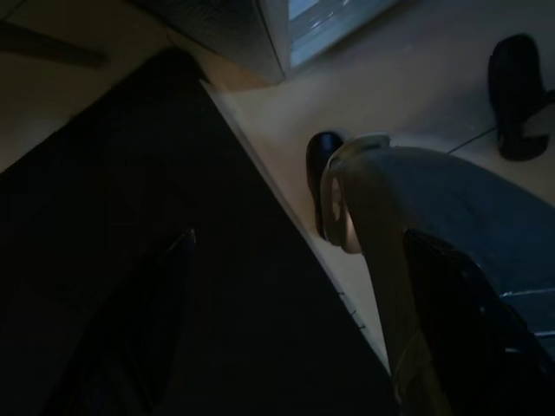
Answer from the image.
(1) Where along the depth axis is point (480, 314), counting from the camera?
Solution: approximately 6.9 cm
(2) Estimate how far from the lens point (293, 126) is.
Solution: approximately 58.1 cm
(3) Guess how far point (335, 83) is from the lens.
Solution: approximately 55.3 cm
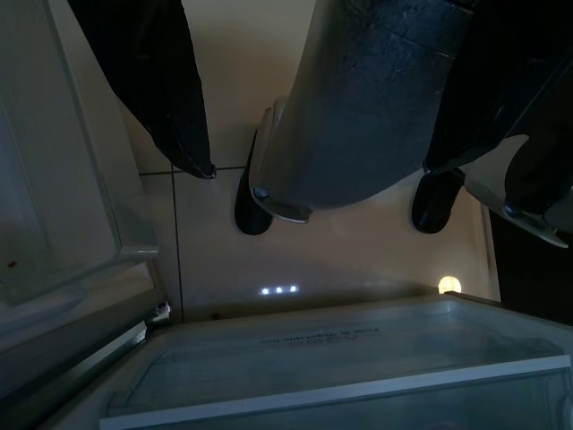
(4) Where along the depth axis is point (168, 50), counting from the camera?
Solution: approximately 7.4 cm
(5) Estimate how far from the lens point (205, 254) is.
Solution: approximately 58.2 cm
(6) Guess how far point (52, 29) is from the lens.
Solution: approximately 19.5 cm
